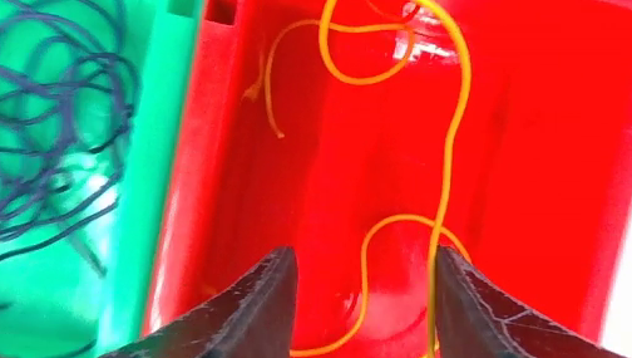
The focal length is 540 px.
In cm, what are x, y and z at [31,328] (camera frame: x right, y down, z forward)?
(-10.5, 5.6, 20.9)

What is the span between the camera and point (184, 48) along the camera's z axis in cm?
13.2

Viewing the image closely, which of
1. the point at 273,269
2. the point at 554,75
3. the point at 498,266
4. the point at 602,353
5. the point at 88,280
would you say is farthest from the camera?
the point at 88,280

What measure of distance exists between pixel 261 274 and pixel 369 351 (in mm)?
109

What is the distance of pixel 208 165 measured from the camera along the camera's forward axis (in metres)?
0.133

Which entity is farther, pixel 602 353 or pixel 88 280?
pixel 88 280

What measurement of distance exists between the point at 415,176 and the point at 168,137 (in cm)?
10.7

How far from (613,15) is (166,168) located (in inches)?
4.74

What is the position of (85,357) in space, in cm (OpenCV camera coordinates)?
(-8.4, 6.6, 20.6)

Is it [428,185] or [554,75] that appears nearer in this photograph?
[554,75]

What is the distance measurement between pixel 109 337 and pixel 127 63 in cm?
10.4

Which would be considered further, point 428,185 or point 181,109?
point 428,185

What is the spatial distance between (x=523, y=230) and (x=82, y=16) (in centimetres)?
17.1

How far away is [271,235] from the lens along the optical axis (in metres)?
0.210

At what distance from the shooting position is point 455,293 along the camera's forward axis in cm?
11.0

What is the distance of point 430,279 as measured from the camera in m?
0.212

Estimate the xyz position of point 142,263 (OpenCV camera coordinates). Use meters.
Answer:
(-0.041, 0.020, 0.134)

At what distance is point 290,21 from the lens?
200 mm

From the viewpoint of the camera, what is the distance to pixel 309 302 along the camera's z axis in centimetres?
21.1

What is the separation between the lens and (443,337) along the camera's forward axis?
131 millimetres

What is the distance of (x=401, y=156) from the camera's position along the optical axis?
20.9 cm

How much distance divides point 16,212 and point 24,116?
0.035 metres

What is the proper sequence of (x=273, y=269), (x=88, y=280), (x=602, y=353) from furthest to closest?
(x=88, y=280) > (x=273, y=269) > (x=602, y=353)
